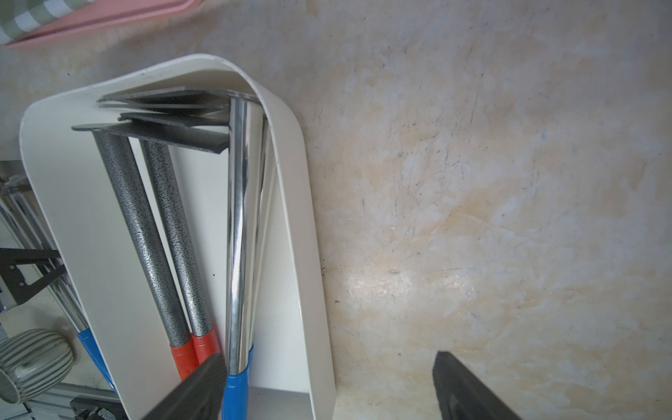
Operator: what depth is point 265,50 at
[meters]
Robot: 0.209
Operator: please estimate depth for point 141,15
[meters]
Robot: 0.231
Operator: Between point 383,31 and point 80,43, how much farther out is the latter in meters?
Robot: 0.080
